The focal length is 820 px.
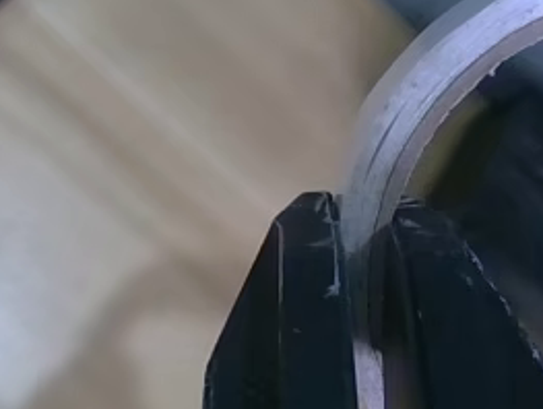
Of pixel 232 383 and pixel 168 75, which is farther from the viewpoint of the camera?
pixel 168 75

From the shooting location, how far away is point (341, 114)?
0.950ft

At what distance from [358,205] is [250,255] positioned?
0.494 ft

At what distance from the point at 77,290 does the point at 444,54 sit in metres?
0.157

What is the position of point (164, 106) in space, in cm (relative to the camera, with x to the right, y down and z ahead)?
(-3.4, -3.1, 25.9)

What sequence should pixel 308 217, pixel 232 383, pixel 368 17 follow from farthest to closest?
pixel 368 17 > pixel 308 217 > pixel 232 383

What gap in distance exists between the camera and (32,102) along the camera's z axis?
0.240 m

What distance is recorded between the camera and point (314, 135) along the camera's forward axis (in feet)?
0.927

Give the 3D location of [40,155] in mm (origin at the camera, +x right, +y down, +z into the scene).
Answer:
(-66, -14, 237)

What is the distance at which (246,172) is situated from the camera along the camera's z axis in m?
0.267

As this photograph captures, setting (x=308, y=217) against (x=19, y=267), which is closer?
(x=308, y=217)

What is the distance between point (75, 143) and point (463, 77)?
0.162 meters

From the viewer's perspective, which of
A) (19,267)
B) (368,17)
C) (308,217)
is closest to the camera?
(308,217)

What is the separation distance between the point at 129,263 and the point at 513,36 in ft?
0.533

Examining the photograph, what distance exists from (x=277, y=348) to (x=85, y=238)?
15.9 cm

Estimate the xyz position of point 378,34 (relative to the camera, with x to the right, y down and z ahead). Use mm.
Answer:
(41, -65, 306)

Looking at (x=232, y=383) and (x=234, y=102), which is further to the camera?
(x=234, y=102)

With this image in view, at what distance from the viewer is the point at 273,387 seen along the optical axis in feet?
0.274

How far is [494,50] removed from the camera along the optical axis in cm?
10.2

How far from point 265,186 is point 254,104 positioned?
1.12 inches

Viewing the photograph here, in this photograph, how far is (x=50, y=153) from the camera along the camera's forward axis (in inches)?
9.41

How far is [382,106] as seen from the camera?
0.107m

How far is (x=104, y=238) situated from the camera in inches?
9.45
